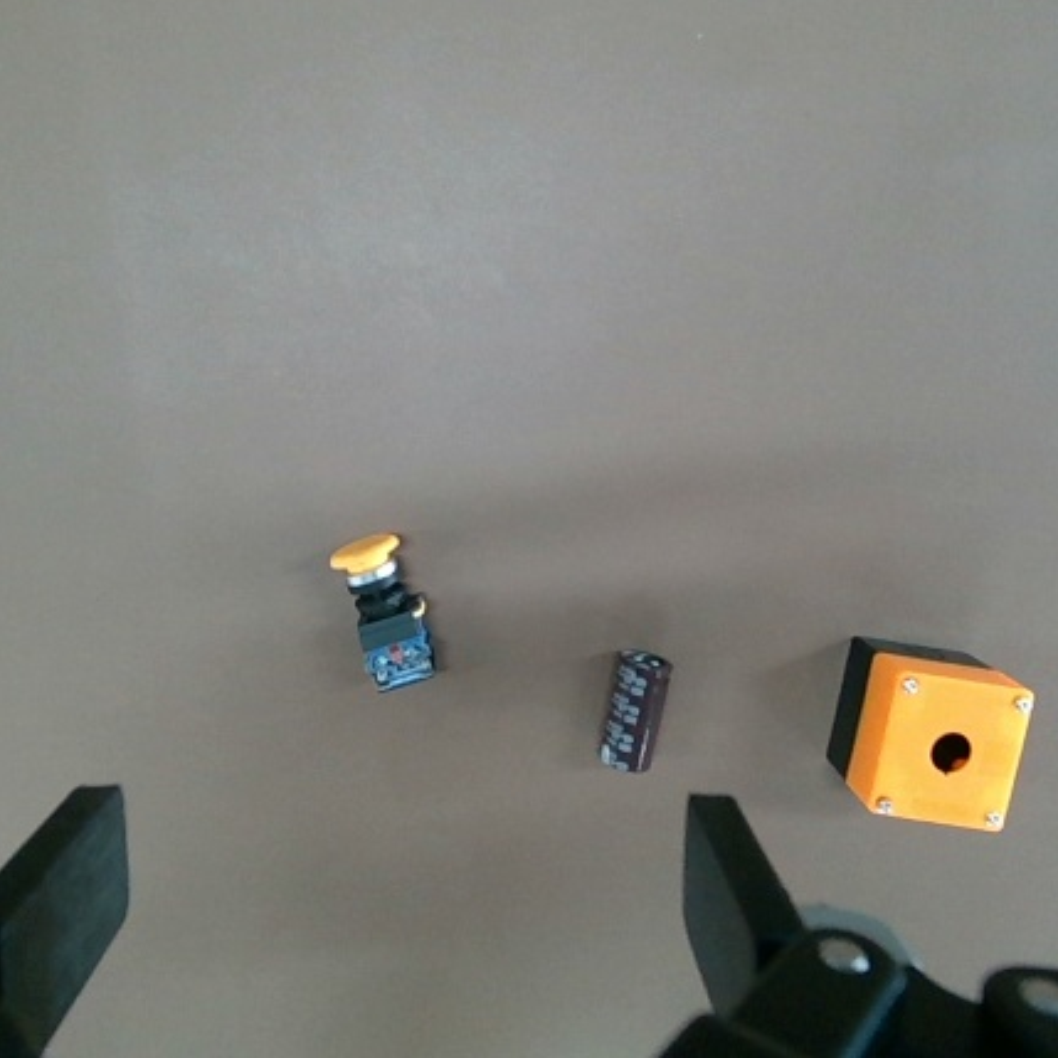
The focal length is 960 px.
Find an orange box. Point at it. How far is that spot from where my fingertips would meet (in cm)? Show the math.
Where the fingertips would meet: pixel (414, 817), depth ~ 16.4 cm
Orange box: pixel (928, 723), depth ~ 48.3 cm
Forward = object depth - fingertip depth = 48.3 - 16.4 = 31.9 cm
Right of the fingertips ~ 24.0 cm
Down from the fingertips ~ 7.0 cm
Total distance = sqrt(forward**2 + right**2 + down**2) = sqrt(31.9**2 + 24.0**2 + 7.0**2) = 40.5 cm
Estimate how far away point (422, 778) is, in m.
0.55
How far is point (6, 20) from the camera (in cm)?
49.9
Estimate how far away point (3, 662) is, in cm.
54.6
